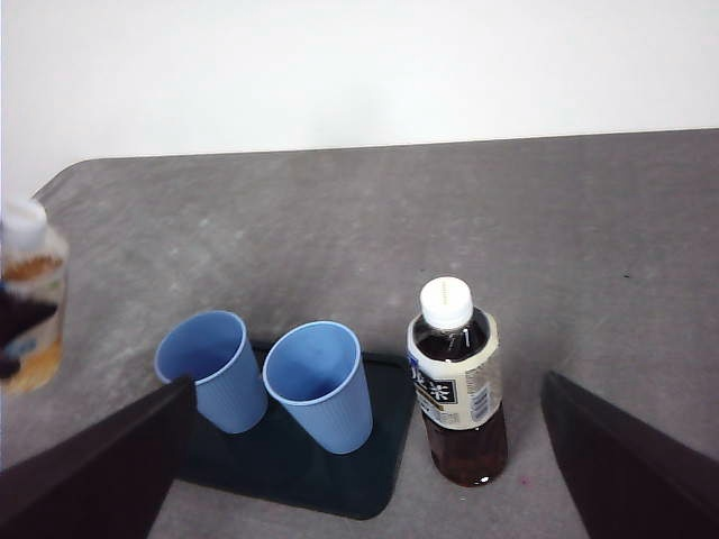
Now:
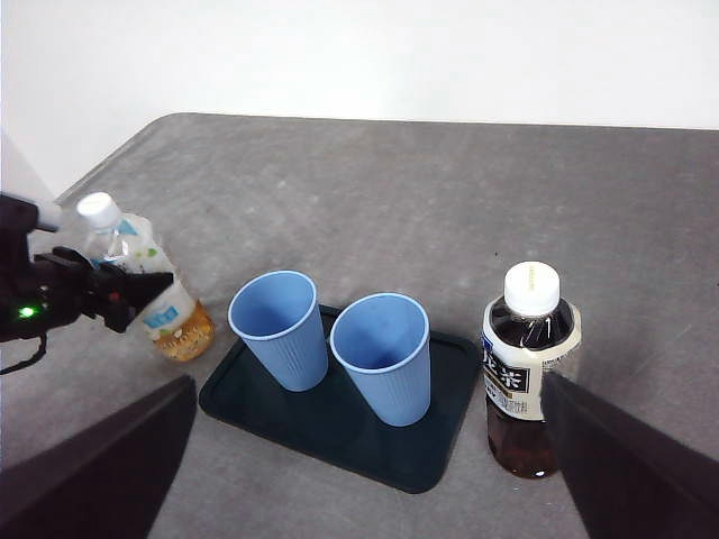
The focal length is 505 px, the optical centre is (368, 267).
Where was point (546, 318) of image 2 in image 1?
[463, 329]
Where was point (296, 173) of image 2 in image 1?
[218, 210]
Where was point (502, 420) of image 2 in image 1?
[440, 433]
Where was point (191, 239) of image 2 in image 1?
[112, 289]
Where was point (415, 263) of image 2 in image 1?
[345, 287]
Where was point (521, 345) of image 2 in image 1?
[444, 358]
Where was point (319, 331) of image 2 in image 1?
[253, 368]
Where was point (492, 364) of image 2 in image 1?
[421, 380]
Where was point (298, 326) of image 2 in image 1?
[229, 366]
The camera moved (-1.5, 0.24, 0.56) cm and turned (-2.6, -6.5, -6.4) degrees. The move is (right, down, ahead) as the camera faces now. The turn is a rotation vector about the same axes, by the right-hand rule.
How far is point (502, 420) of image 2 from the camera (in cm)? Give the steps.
Match in image 1: (440, 433)
Lens distortion: small
Without the rotation = (440, 433) rotated by (2.6, 6.5, 6.4) degrees = (480, 421)
Parallax in x = 480 - 502 = -22 px
Pixels from centre = 480 - 368 = 112 px
Depth = (focal length * move right - pixels from centre * move ahead) / parallax = (505 * (-1.5) - 112 * 0.56) / (-22) = (-757.5 - 62.72) / (-22) = -820.22 / (-22) = 37.3 cm
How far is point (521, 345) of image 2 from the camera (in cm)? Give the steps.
Match in image 1: (444, 358)
Lens distortion: small
Without the rotation = (444, 358) rotated by (2.6, 6.5, 6.4) degrees = (493, 348)
Parallax in x = 493 - 521 = -28 px
Pixels from centre = 493 - 368 = 125 px
Depth = (focal length * move right - pixels from centre * move ahead) / parallax = (505 * (-1.5) - 125 * 0.56) / (-28) = (-757.5 - 70) / (-28) = -827.5 / (-28) = 29.6 cm
